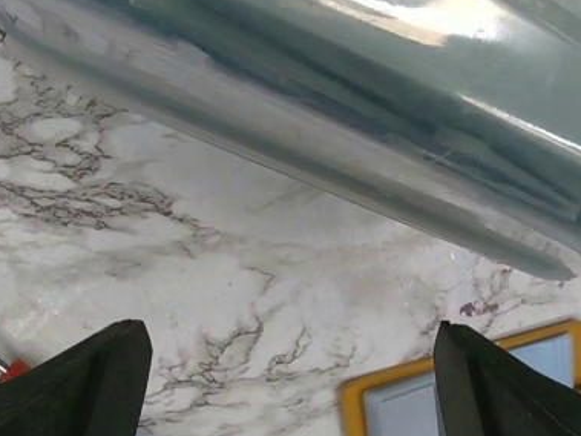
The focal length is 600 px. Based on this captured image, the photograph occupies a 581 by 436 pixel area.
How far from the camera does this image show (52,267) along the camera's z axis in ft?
0.930

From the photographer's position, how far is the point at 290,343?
1.049ft

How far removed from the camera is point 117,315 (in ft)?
0.968

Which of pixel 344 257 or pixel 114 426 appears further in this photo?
pixel 344 257

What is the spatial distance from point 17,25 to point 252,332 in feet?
0.658

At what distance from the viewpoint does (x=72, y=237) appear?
0.282 m

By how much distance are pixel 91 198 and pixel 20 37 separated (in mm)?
138

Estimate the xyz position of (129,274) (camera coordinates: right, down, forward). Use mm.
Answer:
(-77, 27, 292)

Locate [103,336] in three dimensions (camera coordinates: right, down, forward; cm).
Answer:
(-4.0, 2.6, 13.0)

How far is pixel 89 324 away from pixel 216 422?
0.285 feet

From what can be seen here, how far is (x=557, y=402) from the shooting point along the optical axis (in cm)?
8.9

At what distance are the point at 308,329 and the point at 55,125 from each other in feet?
0.521

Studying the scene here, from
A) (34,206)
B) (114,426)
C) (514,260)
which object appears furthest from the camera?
(34,206)

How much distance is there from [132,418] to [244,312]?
17.3cm

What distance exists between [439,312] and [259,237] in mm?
115

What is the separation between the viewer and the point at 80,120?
273mm

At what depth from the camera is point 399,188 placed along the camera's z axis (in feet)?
0.587

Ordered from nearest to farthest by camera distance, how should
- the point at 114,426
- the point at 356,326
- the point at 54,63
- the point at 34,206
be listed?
the point at 114,426 → the point at 54,63 → the point at 34,206 → the point at 356,326

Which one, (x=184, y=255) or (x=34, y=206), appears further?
(x=184, y=255)

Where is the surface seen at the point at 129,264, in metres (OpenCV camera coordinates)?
(-0.077, 0.023, 0.291)

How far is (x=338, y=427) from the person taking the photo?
339 mm

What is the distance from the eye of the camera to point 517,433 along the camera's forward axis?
8.9 centimetres

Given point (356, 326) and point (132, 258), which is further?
point (356, 326)
